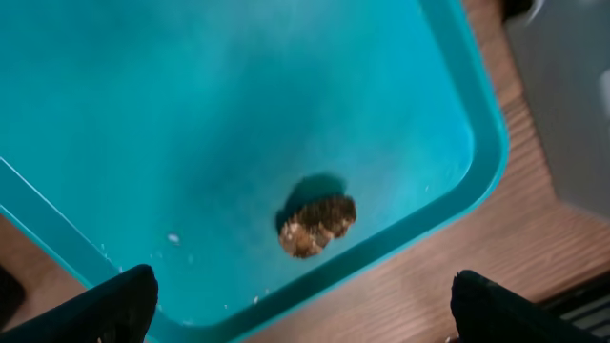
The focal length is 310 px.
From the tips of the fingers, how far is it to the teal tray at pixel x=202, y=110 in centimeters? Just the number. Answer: 14.1
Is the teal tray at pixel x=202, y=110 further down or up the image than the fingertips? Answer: up
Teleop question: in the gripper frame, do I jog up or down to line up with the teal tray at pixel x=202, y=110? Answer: up
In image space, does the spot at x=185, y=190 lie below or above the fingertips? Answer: above
